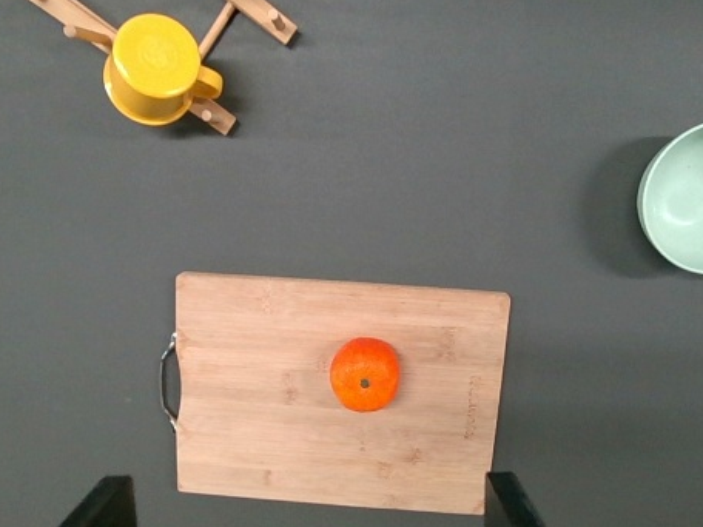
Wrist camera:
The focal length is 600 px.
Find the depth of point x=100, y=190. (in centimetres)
The camera sees point x=100, y=190 at a depth of 59.3 centimetres.
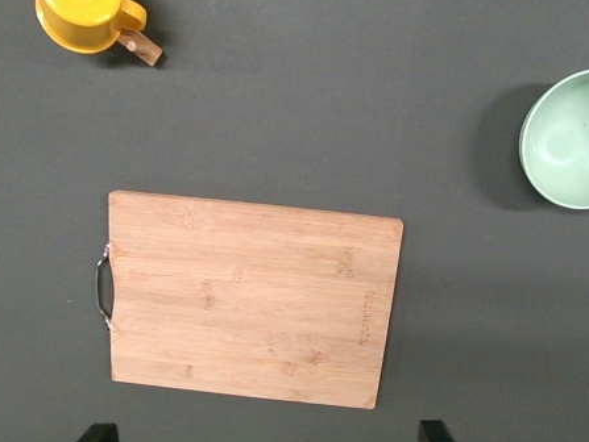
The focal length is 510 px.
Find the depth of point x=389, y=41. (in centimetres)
The camera sees point x=389, y=41 at a depth of 53.9 centimetres.
